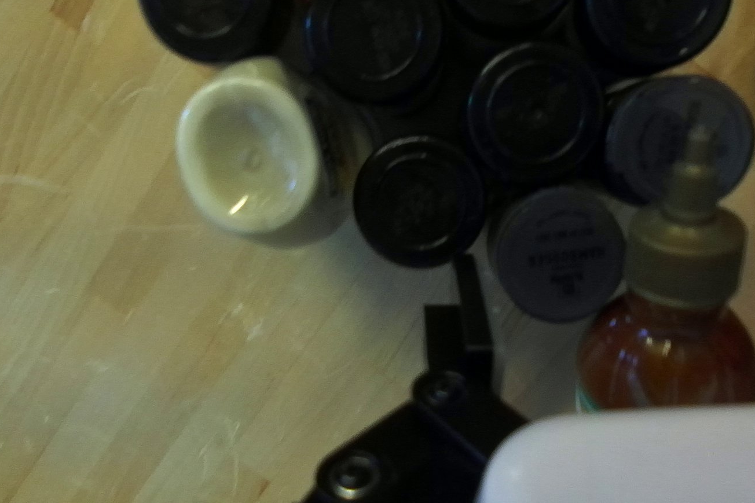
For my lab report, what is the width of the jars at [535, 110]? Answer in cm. 4.3 centimeters
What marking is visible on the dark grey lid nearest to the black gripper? The lid bears faint printed lettering that appears upside down.
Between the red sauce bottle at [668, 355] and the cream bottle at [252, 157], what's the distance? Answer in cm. 13.6 centimeters
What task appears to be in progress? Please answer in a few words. Reaching towards grouped containers
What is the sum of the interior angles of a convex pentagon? The interior angles of a convex pentagon sum to 540 degrees.
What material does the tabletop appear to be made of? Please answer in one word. Wood
